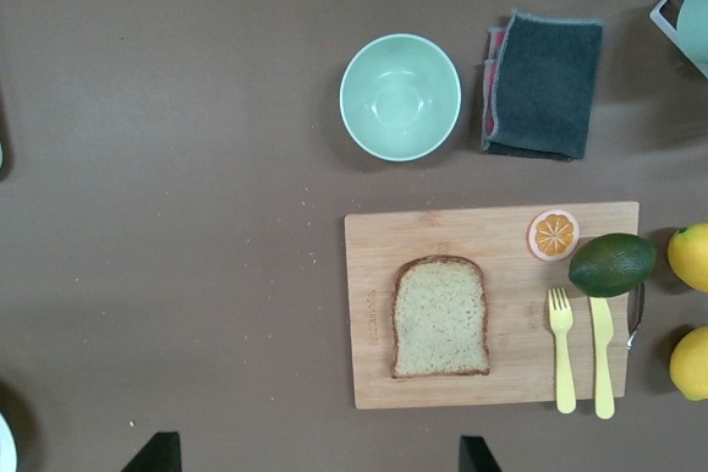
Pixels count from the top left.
Query: In image coordinates, must the bread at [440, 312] move up or down to reach the cutting board at [489, 235]?
Result: up
Query: Is the bread located right or left of the gripper in the camera view?
Result: right
Query: Along the image's horizontal axis, which side of the jaws does the cutting board at [489, 235] fall on?
Result: right
